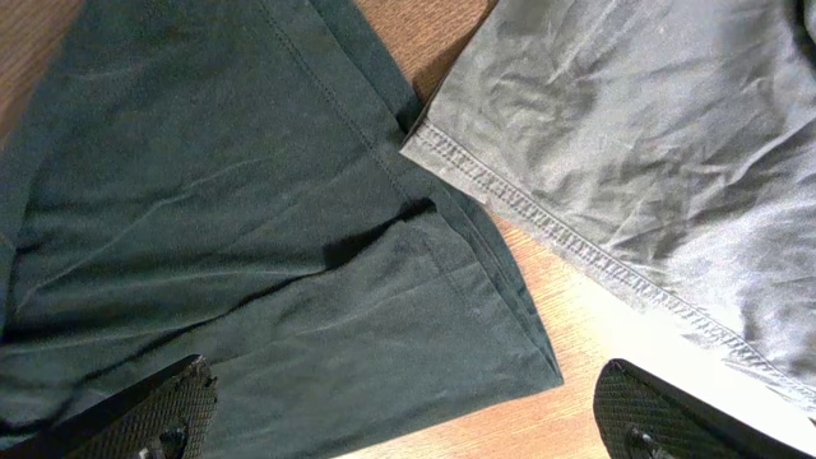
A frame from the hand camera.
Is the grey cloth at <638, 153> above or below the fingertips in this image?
Above.
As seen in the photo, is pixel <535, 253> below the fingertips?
No.
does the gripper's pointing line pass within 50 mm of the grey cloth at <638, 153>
No.
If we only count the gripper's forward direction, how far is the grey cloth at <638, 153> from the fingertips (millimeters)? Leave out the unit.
138
